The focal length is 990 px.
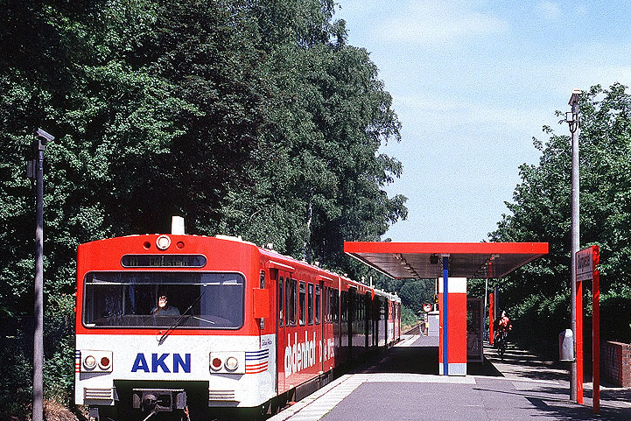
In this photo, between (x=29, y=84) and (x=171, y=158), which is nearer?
(x=29, y=84)

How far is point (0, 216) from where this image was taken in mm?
22936

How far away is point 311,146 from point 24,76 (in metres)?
35.8

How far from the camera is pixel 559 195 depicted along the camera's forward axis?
3414cm

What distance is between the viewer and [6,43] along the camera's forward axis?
1446 centimetres

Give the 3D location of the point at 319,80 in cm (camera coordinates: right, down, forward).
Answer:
(23, -682, 5237)

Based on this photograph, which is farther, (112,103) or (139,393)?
(112,103)

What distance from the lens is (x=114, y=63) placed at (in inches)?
915

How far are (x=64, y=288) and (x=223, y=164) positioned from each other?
28.1 feet

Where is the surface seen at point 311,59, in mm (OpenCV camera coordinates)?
(-178, -7791, 51178)

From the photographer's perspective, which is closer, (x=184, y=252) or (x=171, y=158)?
(x=184, y=252)

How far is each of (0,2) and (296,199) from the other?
36560 millimetres

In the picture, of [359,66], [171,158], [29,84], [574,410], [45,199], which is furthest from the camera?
[359,66]

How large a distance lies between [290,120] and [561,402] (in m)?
27.9

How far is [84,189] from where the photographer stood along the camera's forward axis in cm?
2341

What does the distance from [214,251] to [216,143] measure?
699 inches

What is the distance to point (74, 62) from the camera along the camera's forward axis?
1575cm

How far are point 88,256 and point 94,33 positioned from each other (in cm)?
444

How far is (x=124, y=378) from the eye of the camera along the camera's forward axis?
1346cm

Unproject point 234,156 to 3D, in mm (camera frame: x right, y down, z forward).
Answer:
(-2608, -1757, 32212)

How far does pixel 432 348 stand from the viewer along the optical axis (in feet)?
176

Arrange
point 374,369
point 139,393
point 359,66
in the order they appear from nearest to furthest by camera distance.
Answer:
point 139,393 → point 374,369 → point 359,66

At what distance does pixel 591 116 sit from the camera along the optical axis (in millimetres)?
42920
